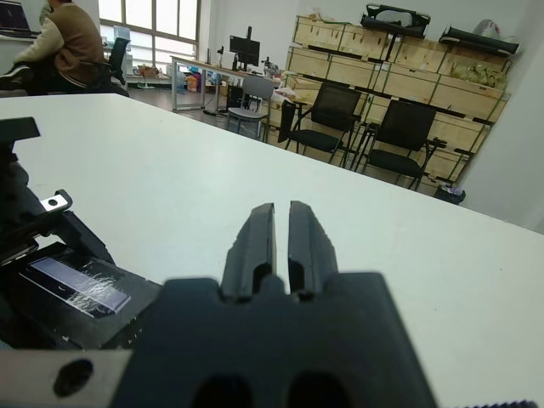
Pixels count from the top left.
For this image, determine the depth of the point at (x=389, y=139).
(A) 2.5 metres
(B) 1.2 metres
(C) 5.1 metres
(A)
For this image, determine the depth of the point at (x=492, y=130).
(A) 4.3 metres
(B) 2.3 metres
(B)
For this image, determine the depth of the point at (x=499, y=87).
(A) 1.3 metres
(B) 2.4 metres
(B)
For this image, determine the depth of the point at (x=459, y=101).
(A) 2.4 metres
(B) 4.6 metres
(A)
For this image, determine the depth of the point at (x=483, y=69).
(A) 0.7 metres
(B) 0.3 metres
(C) 2.4 metres
(D) 1.3 metres
(C)
For this image, determine the depth of the point at (x=481, y=93).
(A) 1.4 metres
(B) 0.9 metres
(C) 2.4 metres
(D) 0.5 metres
(C)
Has the point at (x=194, y=257) got more than 0.4 metres of space between it and the camera?
(A) Yes
(B) No
(B)
